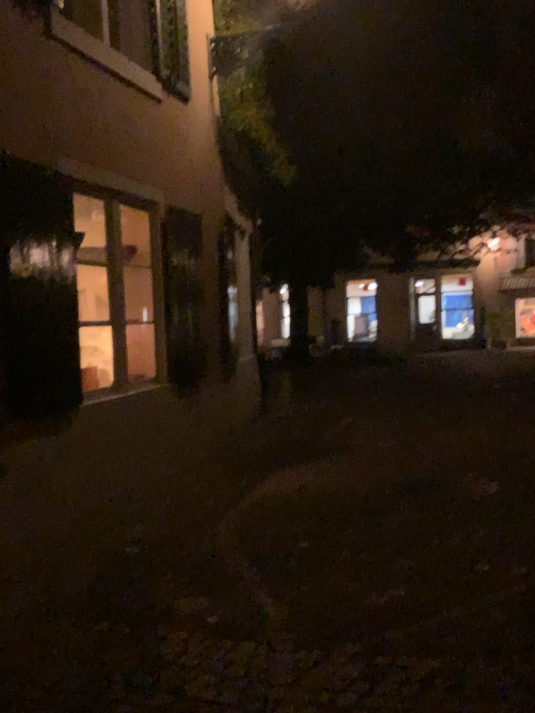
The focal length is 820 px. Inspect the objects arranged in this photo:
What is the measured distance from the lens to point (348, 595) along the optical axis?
3.99 m

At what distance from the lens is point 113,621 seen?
147 inches

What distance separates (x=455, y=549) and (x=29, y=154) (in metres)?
3.38

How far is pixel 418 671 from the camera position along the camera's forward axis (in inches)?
124

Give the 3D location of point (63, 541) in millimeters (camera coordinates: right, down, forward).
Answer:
(-1181, 1076, 4725)

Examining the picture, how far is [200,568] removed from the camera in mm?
4447

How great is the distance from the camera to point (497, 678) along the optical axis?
9.98 feet

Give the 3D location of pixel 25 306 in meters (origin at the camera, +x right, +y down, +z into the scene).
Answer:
(-1.39, -0.29, 4.68)

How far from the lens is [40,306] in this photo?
4.83 m

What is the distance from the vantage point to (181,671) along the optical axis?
324cm

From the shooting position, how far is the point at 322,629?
3.61 metres

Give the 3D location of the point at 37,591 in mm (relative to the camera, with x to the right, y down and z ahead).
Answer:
(-1163, 1186, 4112)

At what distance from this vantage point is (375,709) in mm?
2899
